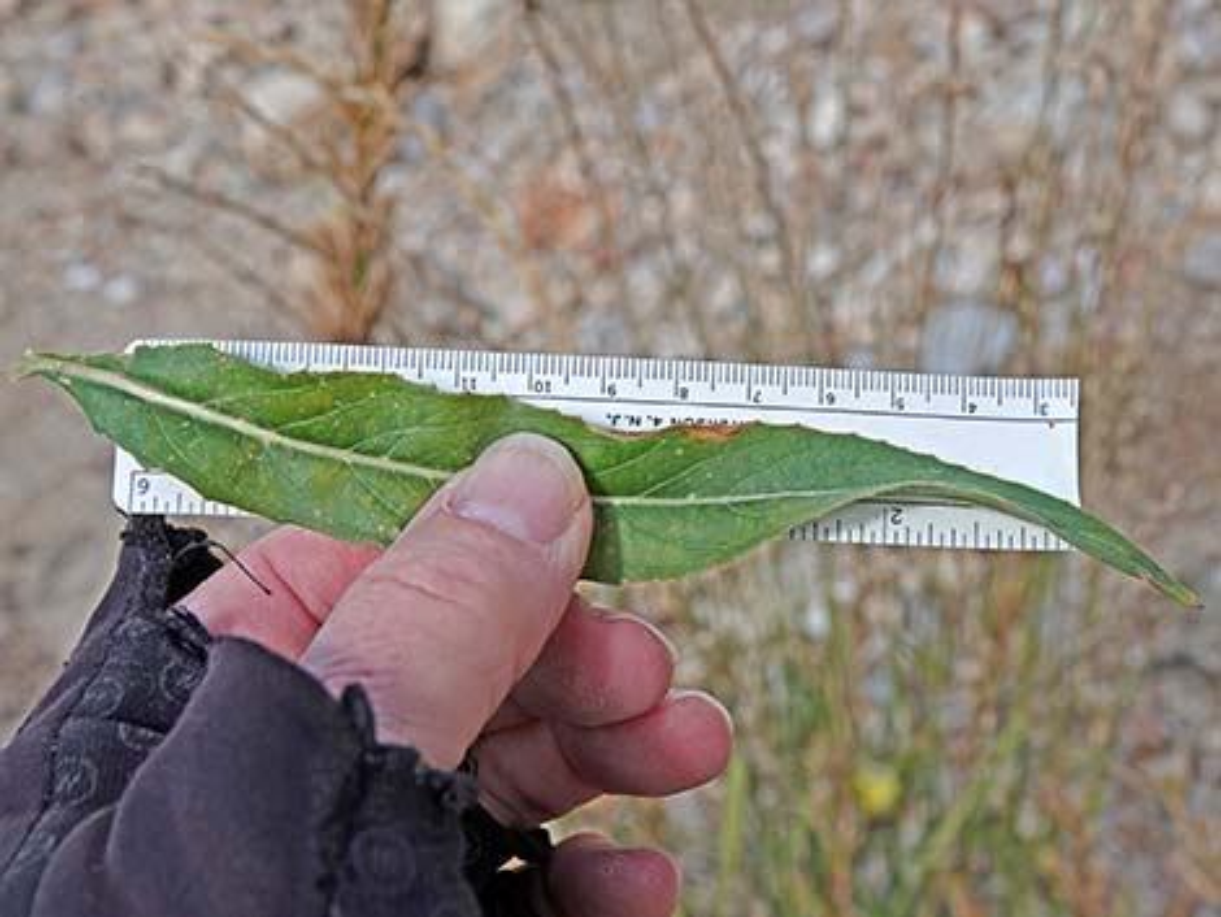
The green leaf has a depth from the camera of 38 cm.
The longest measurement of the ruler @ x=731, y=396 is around 13 cm.
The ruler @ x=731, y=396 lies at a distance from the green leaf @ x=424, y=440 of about 5 cm.
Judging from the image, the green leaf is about 16 cm long.
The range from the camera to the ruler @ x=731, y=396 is 41 cm.
